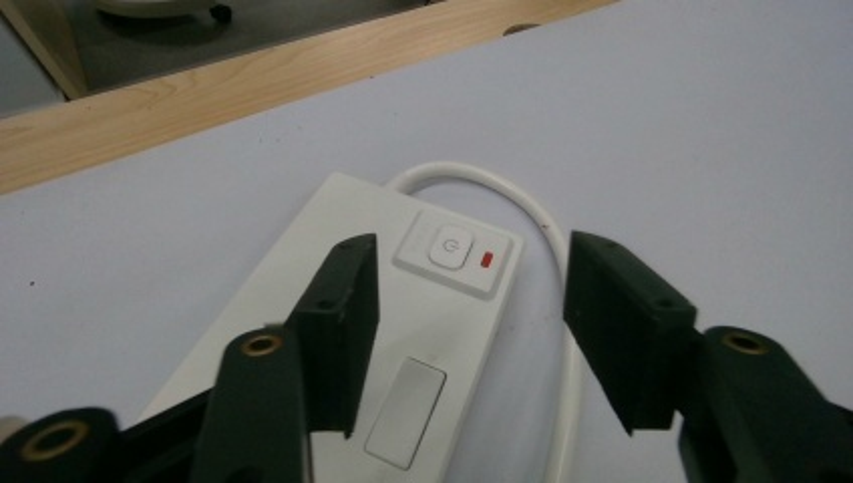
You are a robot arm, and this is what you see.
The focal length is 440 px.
Operator: What width must the gripper clear to close on the switch (centimeters)?
Robot: 1.3 centimeters
Operator: Please compute the straight-line distance between the white power strip at (403, 333) and the switch at (449, 248).
A: 2.1 centimeters B: 6.2 centimeters C: 3.6 centimeters D: 10.6 centimeters
Robot: C
